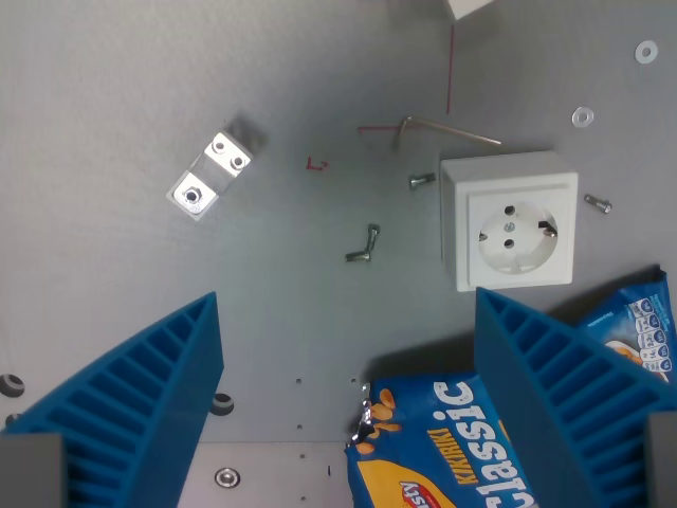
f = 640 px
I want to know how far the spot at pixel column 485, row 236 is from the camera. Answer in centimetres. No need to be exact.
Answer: 35 centimetres or so.
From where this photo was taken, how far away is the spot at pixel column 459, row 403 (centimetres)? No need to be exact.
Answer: The spot at pixel column 459, row 403 sits about 40 centimetres away.
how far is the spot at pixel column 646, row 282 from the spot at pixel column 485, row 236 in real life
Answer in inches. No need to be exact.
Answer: Best guess: 5 inches.
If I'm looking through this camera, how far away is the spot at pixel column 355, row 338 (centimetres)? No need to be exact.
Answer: Somewhere near 42 centimetres.
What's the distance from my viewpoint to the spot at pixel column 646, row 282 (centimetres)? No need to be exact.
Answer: It's about 41 centimetres away.
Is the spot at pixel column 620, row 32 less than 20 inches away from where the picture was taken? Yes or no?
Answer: Yes
